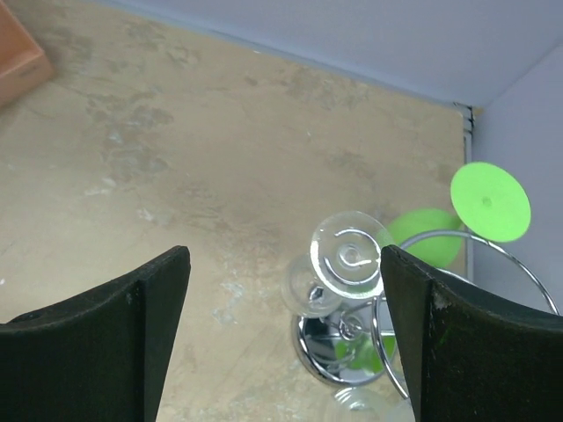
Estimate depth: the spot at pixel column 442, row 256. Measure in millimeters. About 360 millimeters.
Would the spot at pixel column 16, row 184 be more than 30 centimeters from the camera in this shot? Yes.
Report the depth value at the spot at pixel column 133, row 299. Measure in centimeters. Looks like 9.5 centimeters.
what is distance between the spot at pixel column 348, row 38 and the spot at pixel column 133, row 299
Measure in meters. Best guess: 0.618 meters.
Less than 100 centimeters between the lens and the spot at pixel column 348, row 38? Yes.
